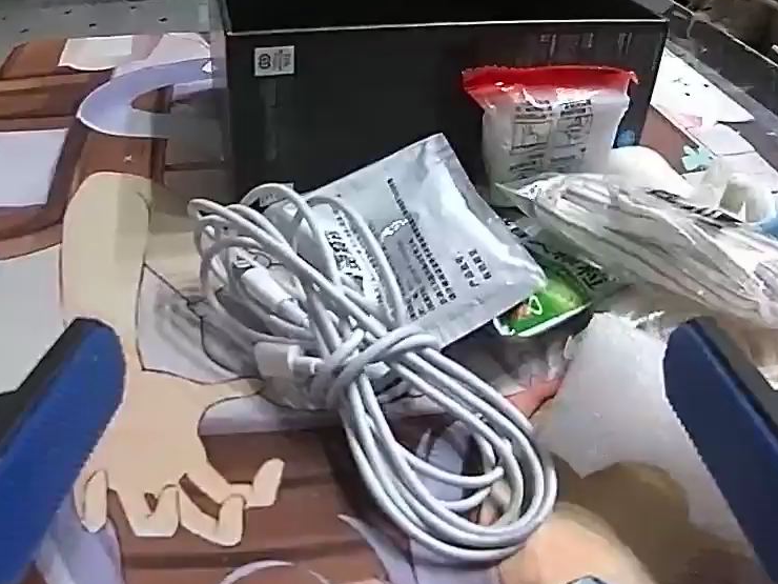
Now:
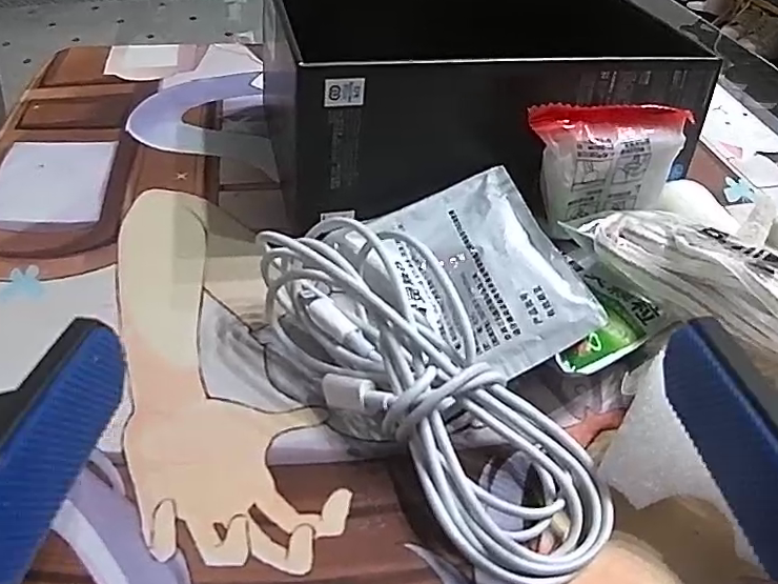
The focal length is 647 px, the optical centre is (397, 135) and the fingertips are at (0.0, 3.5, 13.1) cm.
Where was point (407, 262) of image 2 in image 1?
[345, 232]
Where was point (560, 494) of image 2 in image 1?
[499, 462]
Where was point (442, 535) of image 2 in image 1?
[374, 505]
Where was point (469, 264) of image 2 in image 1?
[405, 230]
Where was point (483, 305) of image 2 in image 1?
[418, 270]
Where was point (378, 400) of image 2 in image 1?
[306, 365]
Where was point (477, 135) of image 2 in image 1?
[419, 105]
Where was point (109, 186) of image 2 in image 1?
[58, 170]
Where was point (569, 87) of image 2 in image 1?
[508, 52]
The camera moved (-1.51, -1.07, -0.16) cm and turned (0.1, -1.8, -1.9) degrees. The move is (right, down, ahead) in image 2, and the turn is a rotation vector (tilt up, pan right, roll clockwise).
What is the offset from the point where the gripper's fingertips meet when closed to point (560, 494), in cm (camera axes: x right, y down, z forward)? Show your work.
Match in image 1: (499, 462)
Lens distortion: too large to triangulate
Depth ~ 14.6 cm
Right of the camera ~ 4.3 cm
Down from the camera ~ 9.3 cm
From the fingertips = (right, down, depth) - fingertips = (4.3, 9.3, 14.6) - (0.0, 3.5, 13.1) = (4.3, 5.8, 1.5) cm
Between the fingers? no
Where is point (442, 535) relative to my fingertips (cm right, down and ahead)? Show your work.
Match in image 1: (374, 505)
Lens distortion: too large to triangulate
Depth ~ 14.1 cm
Right of the camera ~ 1.1 cm
Down from the camera ~ 10.1 cm
From the fingertips = (right, down, depth) - fingertips = (1.1, 10.1, 14.1) - (0.0, 3.5, 13.1) = (1.1, 6.6, 1.0) cm
Between the fingers? no
